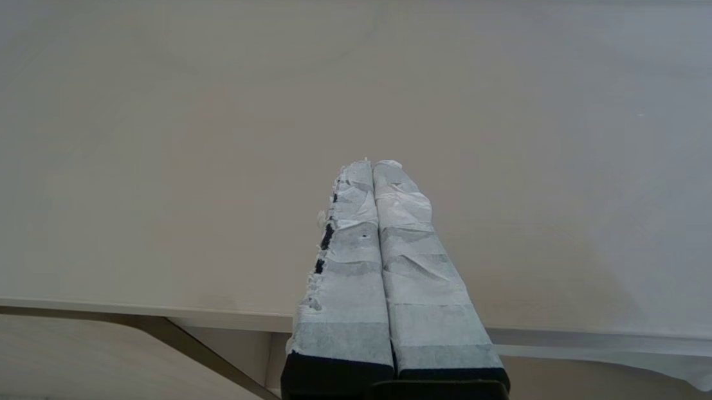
**Compared to the spot at (632, 298), how much farther from the lens is the spot at (172, 141)?**
4.8 centimetres

**Depth estimate for the spot at (709, 98), please.**
29.6 centimetres

**Please report the distance between the lens and the spot at (498, 4).**
35.0 centimetres

**From where this photo was taken, how far away is the spot at (600, 318)?**
21.0 centimetres

**Along the viewing direction, how far away is the spot at (278, 210)?**
23.9 centimetres

**Say the depth of the spot at (471, 226).**
23.7 centimetres

**Between the spot at (471, 226) and the spot at (172, 141), what's the distance?**
19.2 centimetres

